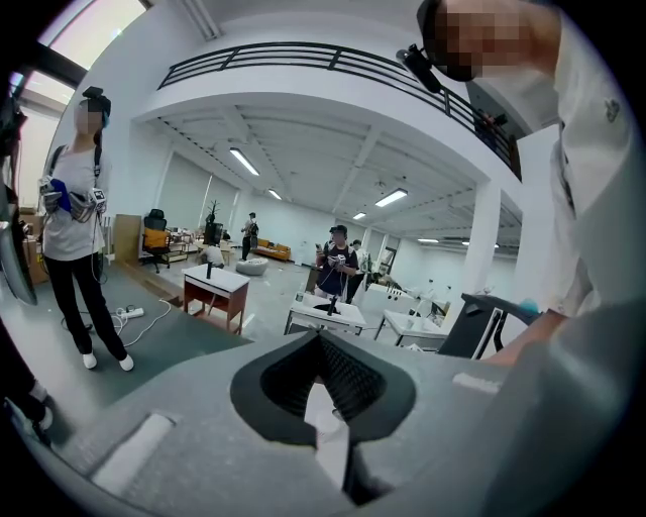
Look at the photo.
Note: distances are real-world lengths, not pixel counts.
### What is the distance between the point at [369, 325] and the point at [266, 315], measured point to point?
Roughly 209.3 centimetres.

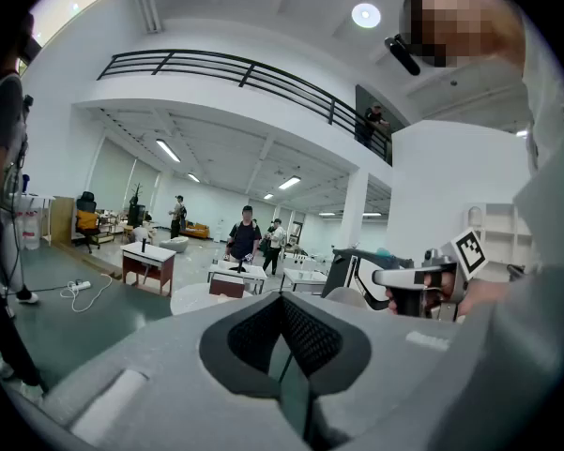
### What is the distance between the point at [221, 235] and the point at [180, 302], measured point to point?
Roughly 539.0 centimetres.

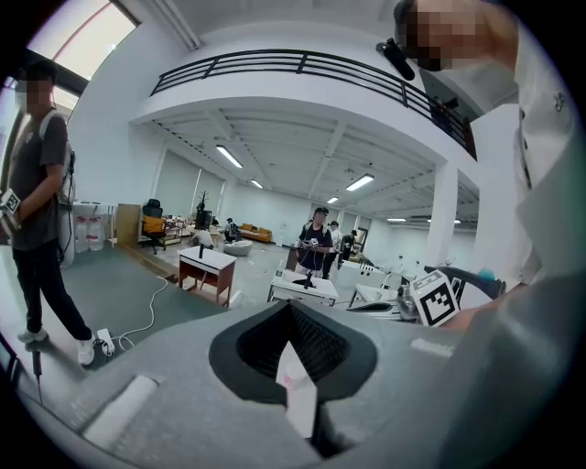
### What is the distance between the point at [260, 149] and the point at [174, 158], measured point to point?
Roughly 260.6 centimetres.

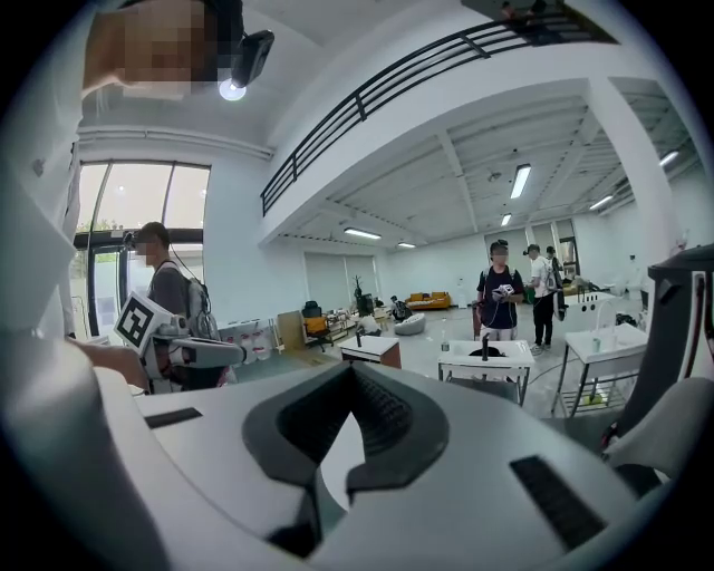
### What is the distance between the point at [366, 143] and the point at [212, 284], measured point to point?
Roughly 368.1 centimetres.

